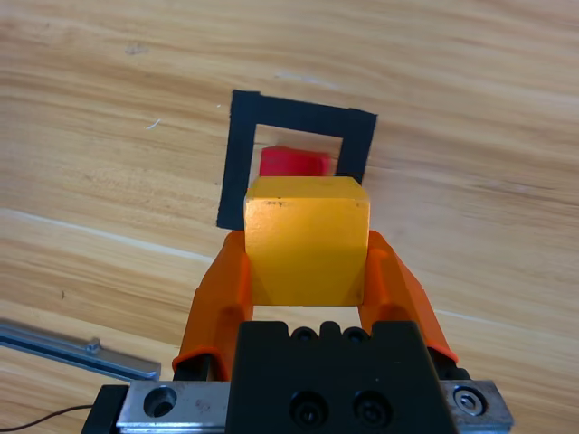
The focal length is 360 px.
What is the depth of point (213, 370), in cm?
9.0
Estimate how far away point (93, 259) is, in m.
0.305
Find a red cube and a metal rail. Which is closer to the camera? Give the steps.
Red cube: pixel (294, 163), depth: about 24.4 cm
Metal rail: pixel (77, 351), depth: about 31.9 cm
Comparison: 24.4 < 31.9
Answer: red cube
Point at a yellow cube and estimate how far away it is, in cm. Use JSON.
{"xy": [308, 239], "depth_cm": 12.4}
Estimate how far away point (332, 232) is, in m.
0.123
